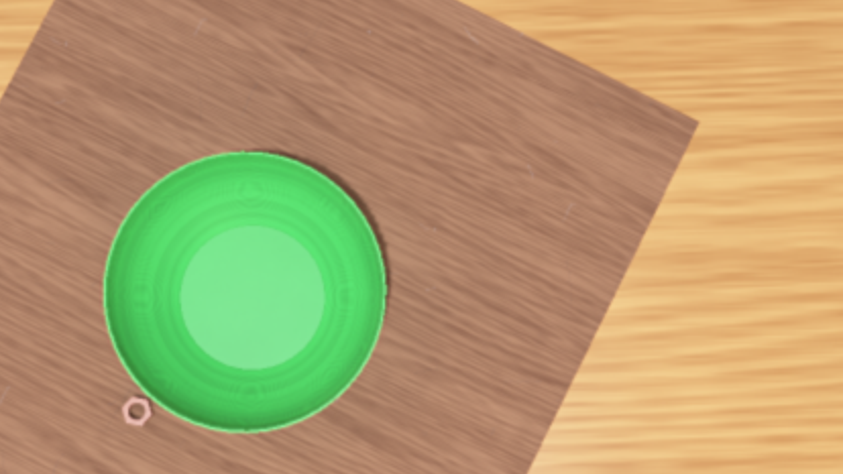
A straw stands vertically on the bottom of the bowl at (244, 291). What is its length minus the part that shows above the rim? Approximately 2.3 inches.
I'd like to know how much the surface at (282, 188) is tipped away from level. Approximately 55 deg.
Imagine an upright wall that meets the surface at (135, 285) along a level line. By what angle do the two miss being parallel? Approximately 34 deg.
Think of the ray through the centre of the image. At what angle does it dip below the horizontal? Approximately 82 deg.
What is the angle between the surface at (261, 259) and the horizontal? Approximately 0 deg.
